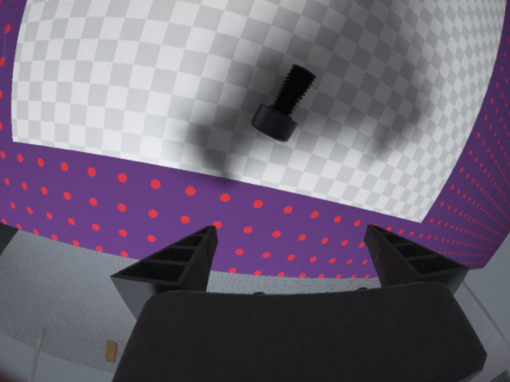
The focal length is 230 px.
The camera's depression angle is 59 deg.
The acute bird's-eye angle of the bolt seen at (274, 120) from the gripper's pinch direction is 60 deg.
